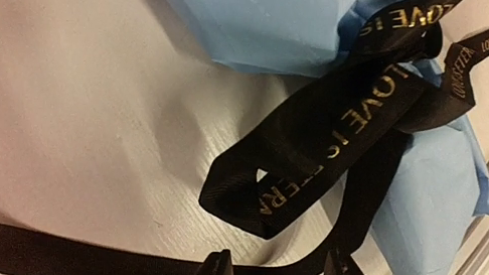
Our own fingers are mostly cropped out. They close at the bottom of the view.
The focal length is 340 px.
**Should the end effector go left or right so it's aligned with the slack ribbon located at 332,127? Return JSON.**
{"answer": "right"}

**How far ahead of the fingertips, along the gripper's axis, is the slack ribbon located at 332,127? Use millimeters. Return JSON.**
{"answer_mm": 50}

